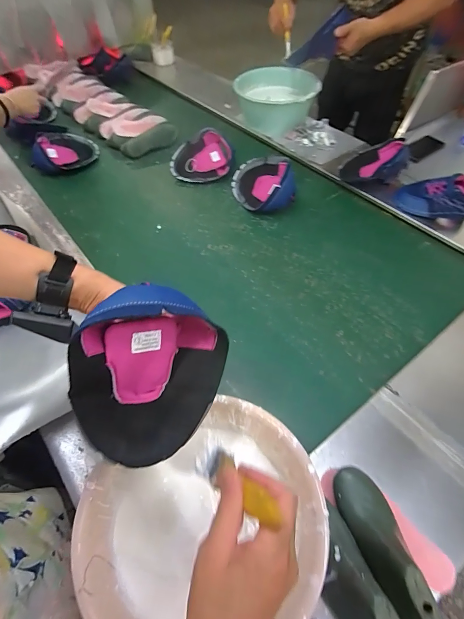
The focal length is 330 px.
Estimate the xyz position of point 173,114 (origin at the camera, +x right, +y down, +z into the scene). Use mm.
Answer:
(-292, -977, 1714)

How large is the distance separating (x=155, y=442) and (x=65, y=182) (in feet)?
3.72

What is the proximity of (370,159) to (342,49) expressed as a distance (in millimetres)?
441

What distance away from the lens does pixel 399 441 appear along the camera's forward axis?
580 millimetres

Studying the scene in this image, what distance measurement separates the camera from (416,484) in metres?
0.54

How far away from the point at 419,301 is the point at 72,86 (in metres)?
1.70

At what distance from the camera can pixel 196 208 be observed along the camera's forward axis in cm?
106.9

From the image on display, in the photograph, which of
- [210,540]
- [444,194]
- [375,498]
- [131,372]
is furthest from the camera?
[444,194]

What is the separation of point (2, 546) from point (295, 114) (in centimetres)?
138.7

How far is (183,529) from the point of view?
0.47m

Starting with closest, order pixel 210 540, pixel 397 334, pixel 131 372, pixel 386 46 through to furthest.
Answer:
pixel 210 540, pixel 131 372, pixel 397 334, pixel 386 46

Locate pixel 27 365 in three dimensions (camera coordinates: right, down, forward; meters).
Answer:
(-0.440, 0.124, 0.703)

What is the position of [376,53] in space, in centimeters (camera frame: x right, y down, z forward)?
(61.5, -108.1, 145.2)

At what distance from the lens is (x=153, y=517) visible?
474mm

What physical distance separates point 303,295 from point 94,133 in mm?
1191

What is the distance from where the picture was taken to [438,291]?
0.80 m

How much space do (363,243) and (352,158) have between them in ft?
1.17

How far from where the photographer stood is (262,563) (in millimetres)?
221

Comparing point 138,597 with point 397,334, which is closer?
point 138,597

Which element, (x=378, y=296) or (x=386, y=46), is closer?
(x=378, y=296)

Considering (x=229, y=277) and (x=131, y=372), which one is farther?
(x=229, y=277)

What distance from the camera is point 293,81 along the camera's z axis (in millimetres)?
1332

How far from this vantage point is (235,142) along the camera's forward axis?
1.40m
